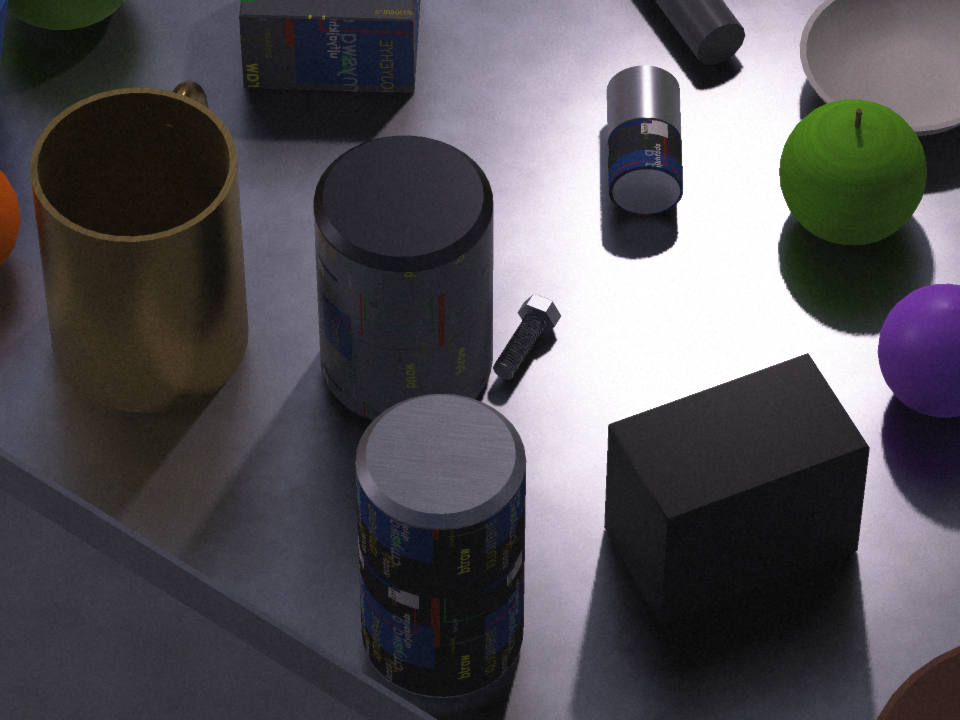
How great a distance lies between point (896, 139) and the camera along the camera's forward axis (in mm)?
1802

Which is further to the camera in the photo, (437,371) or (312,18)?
(312,18)

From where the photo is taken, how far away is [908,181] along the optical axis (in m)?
1.802

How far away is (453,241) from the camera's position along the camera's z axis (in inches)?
66.66

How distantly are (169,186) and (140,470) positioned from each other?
0.409ft

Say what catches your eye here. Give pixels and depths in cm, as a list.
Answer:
- box [735, 487]: 166.3 cm
- battery [644, 140]: 183.2 cm

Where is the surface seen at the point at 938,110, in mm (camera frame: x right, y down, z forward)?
(207, -113, 1882)

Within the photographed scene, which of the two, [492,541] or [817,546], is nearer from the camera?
[492,541]

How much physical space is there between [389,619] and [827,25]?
40.6cm

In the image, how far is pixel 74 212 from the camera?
178.0cm

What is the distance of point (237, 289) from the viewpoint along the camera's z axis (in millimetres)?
1759

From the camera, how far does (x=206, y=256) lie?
1.717m

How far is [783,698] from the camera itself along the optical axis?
1685 mm

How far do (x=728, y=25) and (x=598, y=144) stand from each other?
0.268 feet

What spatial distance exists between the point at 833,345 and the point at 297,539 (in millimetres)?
252

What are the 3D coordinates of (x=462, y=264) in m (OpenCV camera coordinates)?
(-0.007, -0.039, 1.700)

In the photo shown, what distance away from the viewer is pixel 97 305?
1727mm

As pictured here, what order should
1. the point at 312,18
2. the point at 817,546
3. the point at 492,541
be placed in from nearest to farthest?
the point at 492,541 < the point at 817,546 < the point at 312,18
